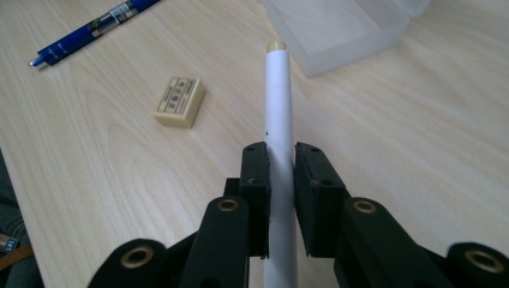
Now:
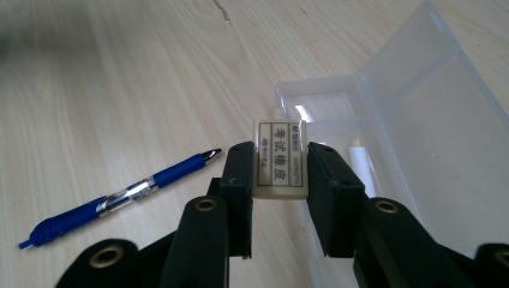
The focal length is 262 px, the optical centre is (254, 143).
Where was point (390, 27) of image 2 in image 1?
out of view
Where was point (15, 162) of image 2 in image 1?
[16, 31]
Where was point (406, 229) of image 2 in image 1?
on the gripper
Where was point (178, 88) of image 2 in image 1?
out of view
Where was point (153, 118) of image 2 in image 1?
out of view
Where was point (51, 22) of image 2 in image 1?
out of view
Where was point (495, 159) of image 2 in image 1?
out of view
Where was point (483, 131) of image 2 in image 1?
out of view
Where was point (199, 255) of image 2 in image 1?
on the gripper
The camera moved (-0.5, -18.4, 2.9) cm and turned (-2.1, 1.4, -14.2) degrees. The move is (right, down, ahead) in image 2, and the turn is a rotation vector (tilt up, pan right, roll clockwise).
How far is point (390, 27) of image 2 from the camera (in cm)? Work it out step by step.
In image 1: out of view, so can't triangulate
Depth by eye: about 28.1 cm
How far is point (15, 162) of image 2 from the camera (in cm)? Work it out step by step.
In image 1: (16, 31)
Lens distortion: small
With the camera's turn undone = (16, 31) rotated by (2.1, -1.4, 14.2) degrees = (37, -42)
Shift in y = -42 - 162 = -204 px
Pixels from centre = -42 - 143 = -185 px
Depth = (focal length * move down - pixels from centre * move ahead) / shift = (262 * (-18.4) - (-185) * 2.9) / (-204) = (-4820.8 - (-536.5)) / (-204) = -4284.3 / (-204) = 21.0 cm
